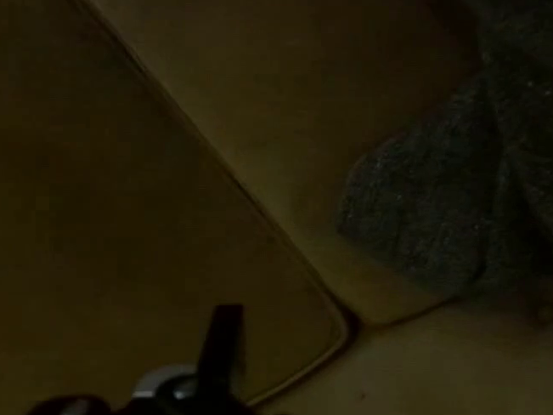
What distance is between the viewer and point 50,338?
0.511m

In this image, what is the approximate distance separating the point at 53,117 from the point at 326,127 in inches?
7.66

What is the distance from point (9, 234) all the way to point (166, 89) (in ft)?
0.542

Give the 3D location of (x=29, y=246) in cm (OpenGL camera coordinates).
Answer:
(-18.9, -3.0, -48.4)

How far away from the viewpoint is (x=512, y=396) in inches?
17.21

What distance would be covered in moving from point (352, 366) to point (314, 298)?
7.0 centimetres

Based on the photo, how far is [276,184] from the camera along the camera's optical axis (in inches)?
18.36

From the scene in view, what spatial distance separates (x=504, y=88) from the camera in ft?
1.065

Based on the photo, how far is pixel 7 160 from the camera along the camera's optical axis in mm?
464

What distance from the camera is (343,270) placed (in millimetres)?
488

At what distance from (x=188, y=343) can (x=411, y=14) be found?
310 mm

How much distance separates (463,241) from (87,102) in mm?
278

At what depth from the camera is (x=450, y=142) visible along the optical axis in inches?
15.47

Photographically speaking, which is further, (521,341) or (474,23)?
(521,341)

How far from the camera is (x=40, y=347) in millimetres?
513

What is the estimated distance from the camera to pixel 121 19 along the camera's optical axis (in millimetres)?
434

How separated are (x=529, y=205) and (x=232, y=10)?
22.4 cm

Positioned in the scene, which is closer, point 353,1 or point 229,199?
point 353,1

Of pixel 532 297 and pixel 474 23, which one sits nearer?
pixel 474 23

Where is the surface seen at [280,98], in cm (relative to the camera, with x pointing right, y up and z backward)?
(0.3, 7.4, -43.3)

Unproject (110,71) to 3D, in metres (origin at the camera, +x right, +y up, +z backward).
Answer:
(-0.116, 0.095, -0.448)
